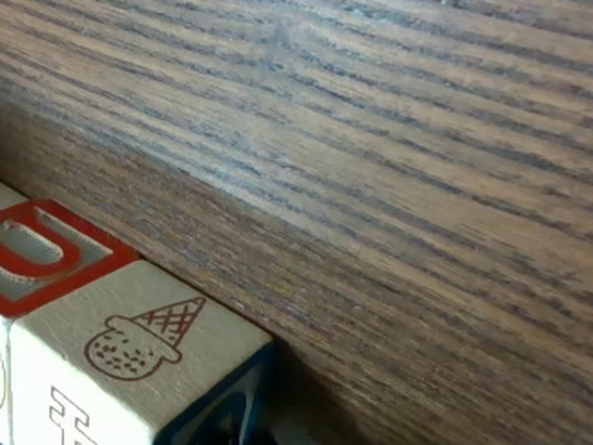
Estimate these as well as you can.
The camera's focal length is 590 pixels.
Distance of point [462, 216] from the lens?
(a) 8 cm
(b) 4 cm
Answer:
a
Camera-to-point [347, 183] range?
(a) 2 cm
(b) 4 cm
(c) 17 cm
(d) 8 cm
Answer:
d
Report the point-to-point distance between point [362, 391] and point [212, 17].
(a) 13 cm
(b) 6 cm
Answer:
b
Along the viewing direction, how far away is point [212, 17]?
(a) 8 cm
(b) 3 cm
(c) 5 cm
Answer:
a
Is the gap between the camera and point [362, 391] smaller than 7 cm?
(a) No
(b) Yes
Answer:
a
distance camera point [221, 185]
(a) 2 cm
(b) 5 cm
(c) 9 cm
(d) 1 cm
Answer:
c
